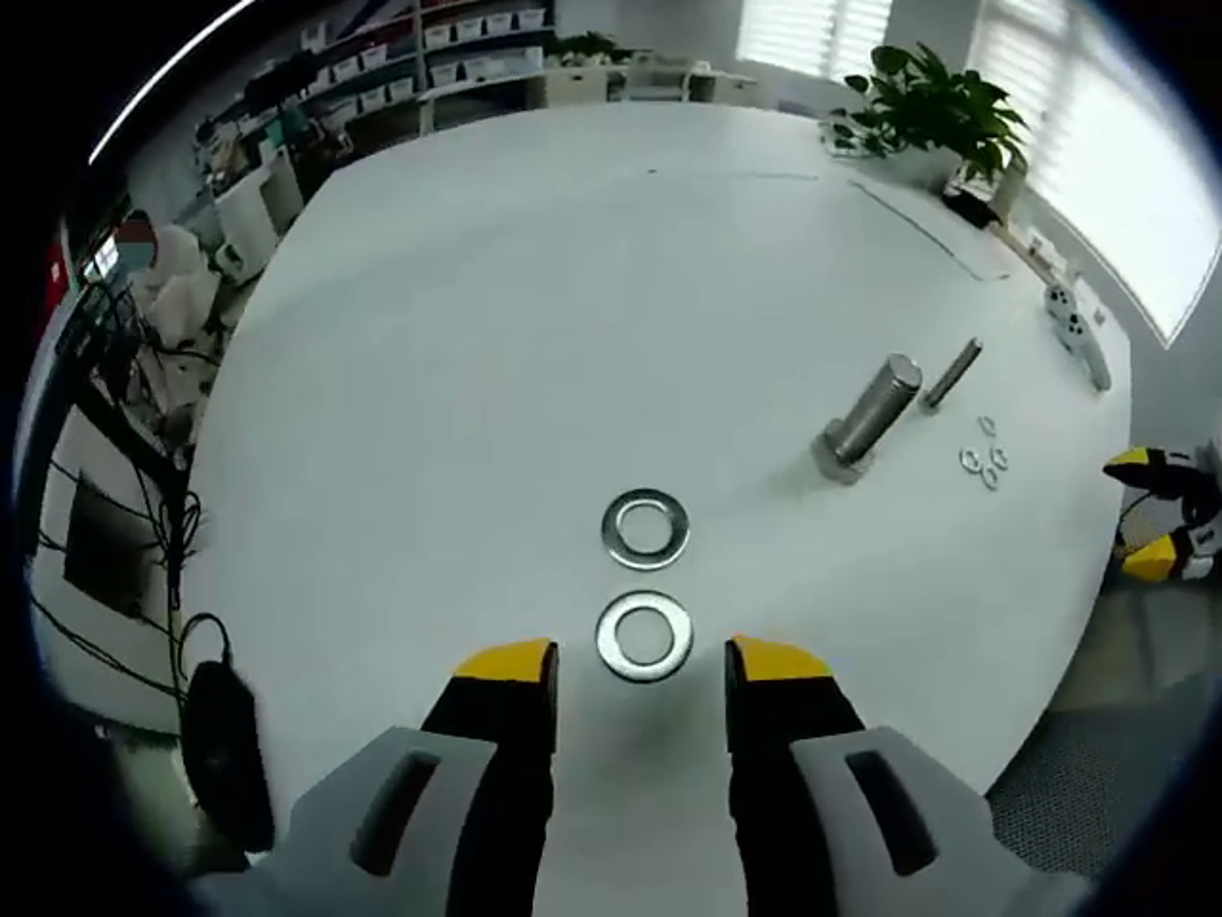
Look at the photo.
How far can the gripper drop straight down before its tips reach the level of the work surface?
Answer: 2.5 cm
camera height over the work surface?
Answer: 15.8 cm
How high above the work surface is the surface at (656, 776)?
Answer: 0.0 cm
